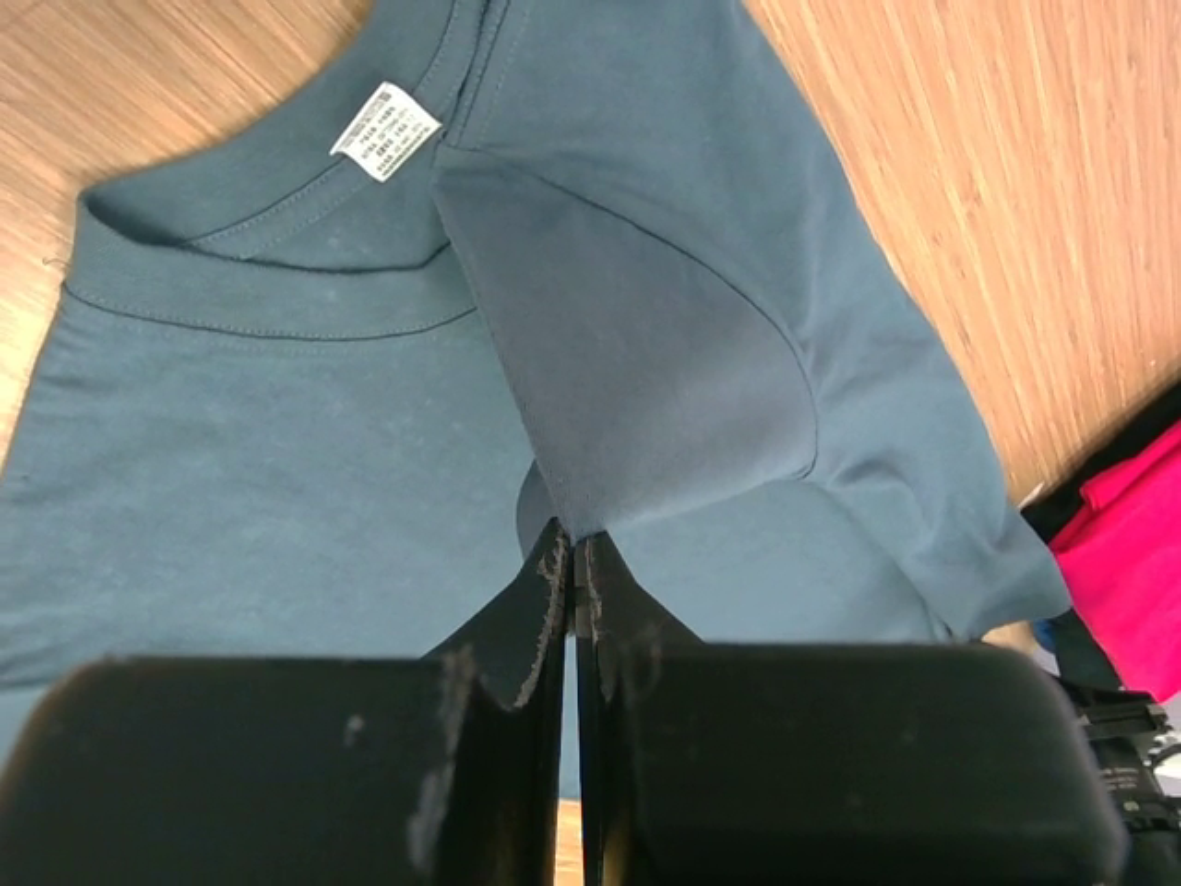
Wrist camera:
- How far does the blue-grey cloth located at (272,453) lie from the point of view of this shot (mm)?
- 258 mm
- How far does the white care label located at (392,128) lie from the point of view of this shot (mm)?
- 220 mm
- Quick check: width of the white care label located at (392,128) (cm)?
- 2.5 cm
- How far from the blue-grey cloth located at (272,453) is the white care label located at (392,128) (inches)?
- 4.7 in
